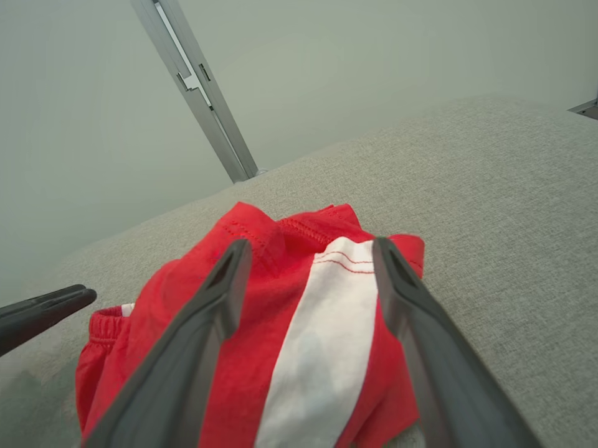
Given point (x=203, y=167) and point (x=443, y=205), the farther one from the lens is point (x=203, y=167).
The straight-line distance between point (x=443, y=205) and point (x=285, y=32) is 47.1 cm.
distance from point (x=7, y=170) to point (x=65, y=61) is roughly 26.6 cm
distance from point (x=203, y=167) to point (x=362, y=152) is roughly 43.6 cm
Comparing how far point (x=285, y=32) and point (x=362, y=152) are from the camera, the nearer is point (x=362, y=152).
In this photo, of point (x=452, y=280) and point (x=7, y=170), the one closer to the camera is point (x=452, y=280).
